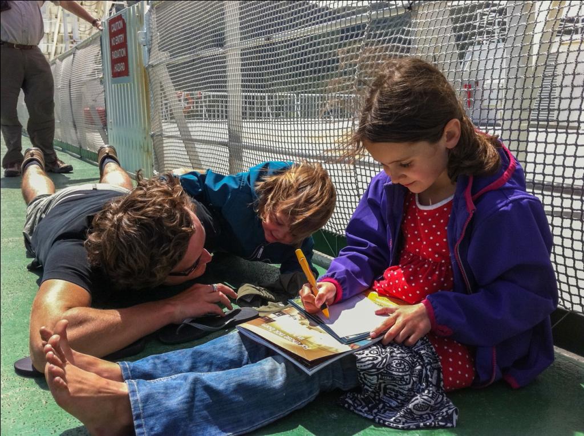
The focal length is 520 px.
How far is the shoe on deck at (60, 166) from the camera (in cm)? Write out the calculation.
Endpoints: (45, 166), (73, 167)
Physical span ≈ 34.6 cm
Span in the image = √((73 - 45)² + (167 - 166)²) = 28 px
Depth = focal length · physical span / span in the image = 520 · 34.6 / 28 = 642.6 cm
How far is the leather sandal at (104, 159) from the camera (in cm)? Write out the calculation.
Endpoints: (101, 146), (101, 176)
Physical span ≈ 26.1 cm
Span in the image = 176 - 146 = 30 px
Depth = focal length · physical span / span in the image = 520 · 26.1 / 30 = 452.4 cm
